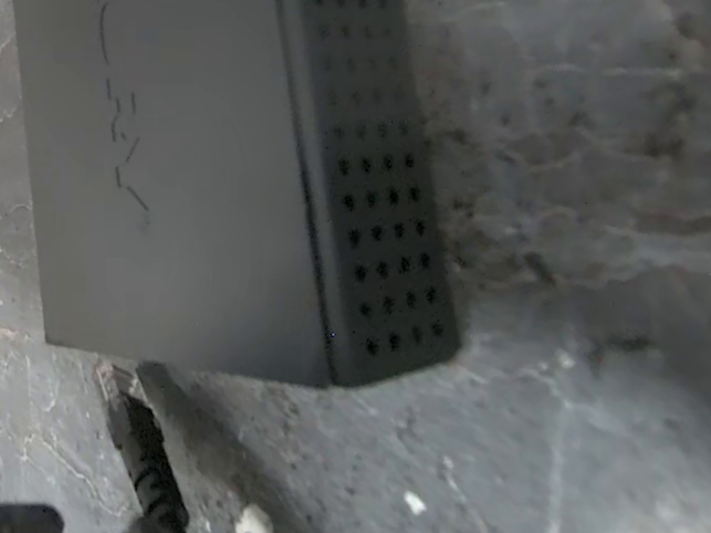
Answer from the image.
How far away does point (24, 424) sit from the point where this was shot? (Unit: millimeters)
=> 259 millimeters
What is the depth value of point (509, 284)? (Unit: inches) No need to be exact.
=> 5 inches
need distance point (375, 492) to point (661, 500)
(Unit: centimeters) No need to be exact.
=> 5 centimeters
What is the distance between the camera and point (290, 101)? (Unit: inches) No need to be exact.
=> 5 inches
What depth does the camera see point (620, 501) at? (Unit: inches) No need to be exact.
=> 5 inches
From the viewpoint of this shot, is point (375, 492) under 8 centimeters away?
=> nope
